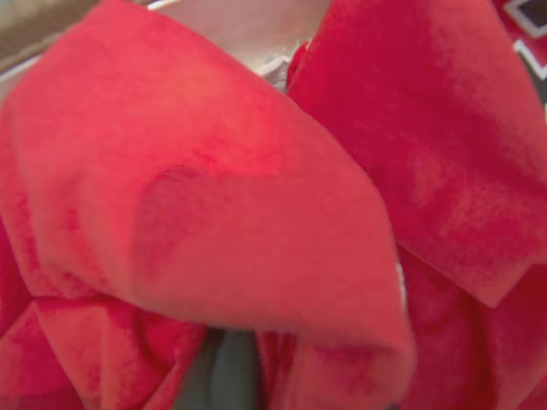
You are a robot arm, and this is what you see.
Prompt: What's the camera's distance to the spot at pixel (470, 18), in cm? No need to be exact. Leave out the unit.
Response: 7

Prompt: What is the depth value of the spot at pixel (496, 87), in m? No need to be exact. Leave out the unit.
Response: 0.07

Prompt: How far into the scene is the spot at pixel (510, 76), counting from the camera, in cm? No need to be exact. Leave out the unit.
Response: 7

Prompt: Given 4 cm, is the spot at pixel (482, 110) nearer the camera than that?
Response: no

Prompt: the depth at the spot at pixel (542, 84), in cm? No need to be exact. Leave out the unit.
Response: 8

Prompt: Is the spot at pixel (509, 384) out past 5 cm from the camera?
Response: yes

